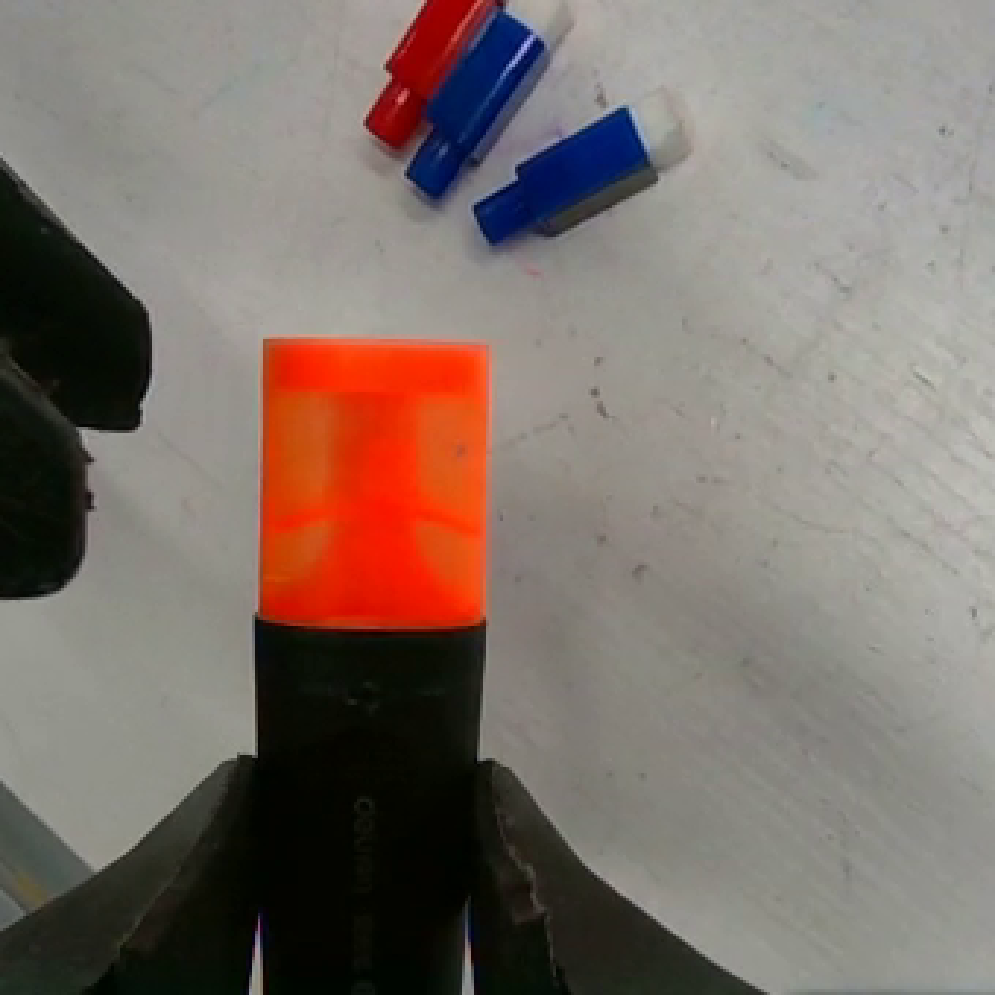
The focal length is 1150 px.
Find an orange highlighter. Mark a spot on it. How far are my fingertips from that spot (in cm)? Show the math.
Where the fingertips would meet: pixel (367, 794), depth: about 14.9 cm
Orange highlighter: pixel (373, 446), depth: about 12.7 cm
Ahead = object depth - fingertip depth = 12.7 - 14.9 = -2.2 cm
Right of the fingertips: about 0.2 cm
Down from the fingertips: about -4.1 cm
Total distance = sqrt(ahead^2 + right^2 + down^2) = sqrt((-2.2)^2 + 0.2^2 + (-4.1)^2) = 4.7 cm
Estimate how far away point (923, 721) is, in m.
0.21
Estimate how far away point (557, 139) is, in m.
0.22
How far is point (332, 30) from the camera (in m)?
0.23
